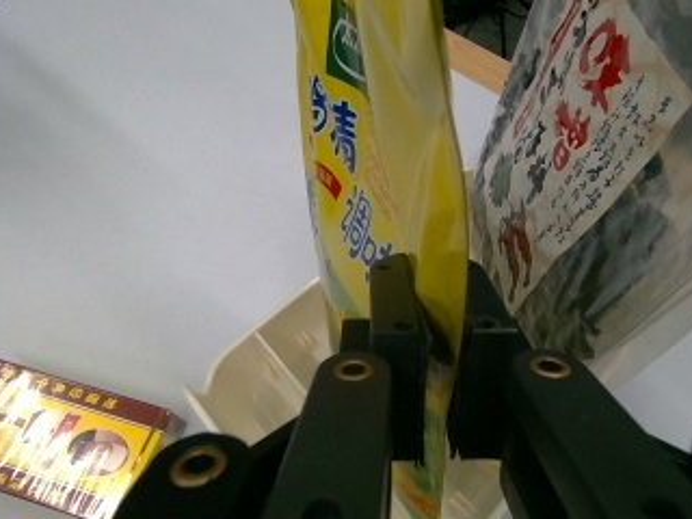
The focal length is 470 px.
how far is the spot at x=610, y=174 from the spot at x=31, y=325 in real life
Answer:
0.348 m
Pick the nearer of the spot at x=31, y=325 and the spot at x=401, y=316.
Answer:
the spot at x=401, y=316
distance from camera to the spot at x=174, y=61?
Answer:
0.472 m
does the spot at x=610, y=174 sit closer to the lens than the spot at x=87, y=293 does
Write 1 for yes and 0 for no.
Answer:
1
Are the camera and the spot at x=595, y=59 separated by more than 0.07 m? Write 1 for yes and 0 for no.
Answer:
1
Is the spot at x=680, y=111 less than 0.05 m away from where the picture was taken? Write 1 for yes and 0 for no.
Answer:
0
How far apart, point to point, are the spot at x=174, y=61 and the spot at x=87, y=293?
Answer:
0.257 m
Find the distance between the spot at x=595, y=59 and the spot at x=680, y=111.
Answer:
0.047 m
